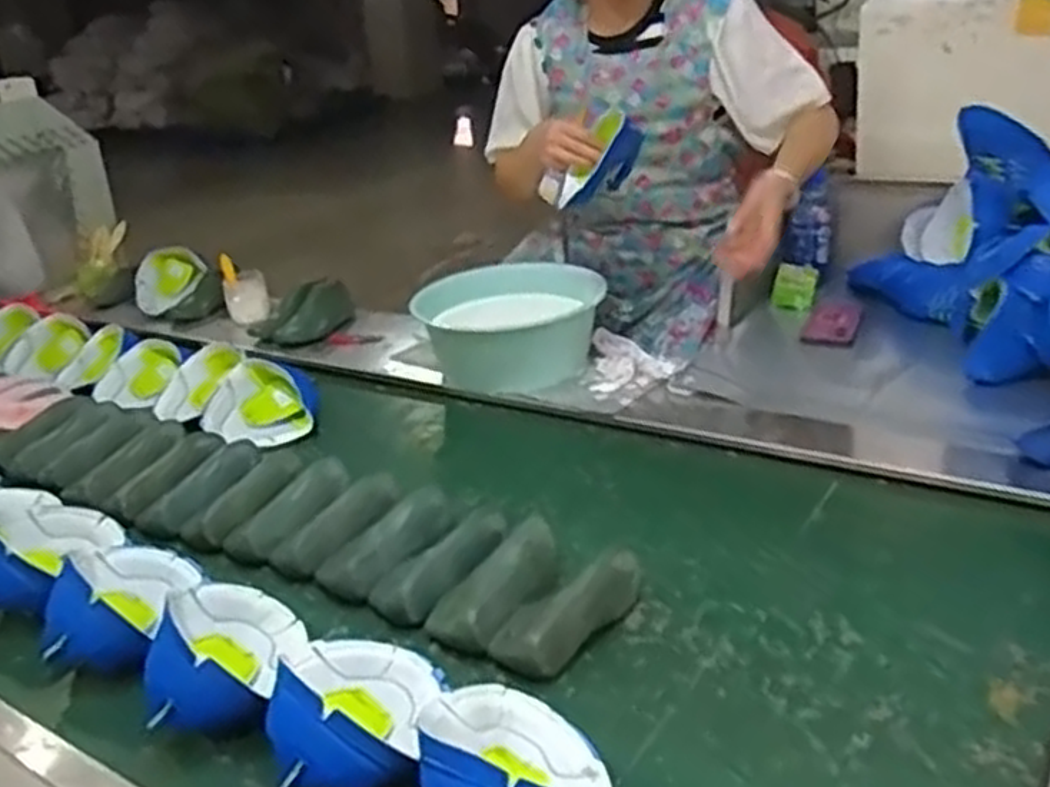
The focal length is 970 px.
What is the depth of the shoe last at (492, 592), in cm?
103.0
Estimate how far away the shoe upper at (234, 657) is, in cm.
94.2
